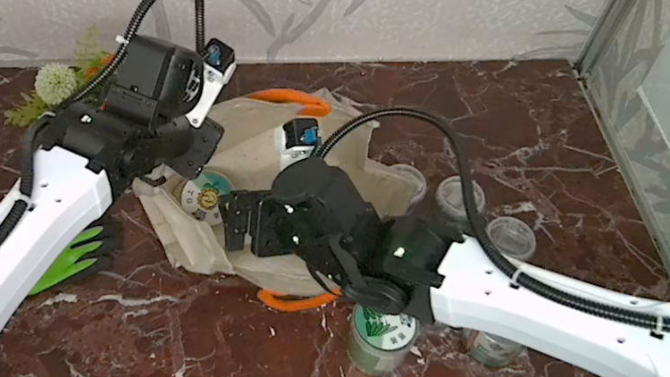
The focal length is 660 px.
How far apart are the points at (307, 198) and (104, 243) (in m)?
0.49
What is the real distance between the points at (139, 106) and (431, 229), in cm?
28.2
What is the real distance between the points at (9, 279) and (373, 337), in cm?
50.0
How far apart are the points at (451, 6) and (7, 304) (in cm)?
95.7
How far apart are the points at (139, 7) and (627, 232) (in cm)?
84.3
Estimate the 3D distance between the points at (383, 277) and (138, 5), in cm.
32.8
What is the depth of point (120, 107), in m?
0.61
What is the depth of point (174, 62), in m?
0.61
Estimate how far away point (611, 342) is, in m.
0.46
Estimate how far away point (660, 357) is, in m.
0.44
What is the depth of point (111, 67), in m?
0.62
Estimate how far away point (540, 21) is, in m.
1.21
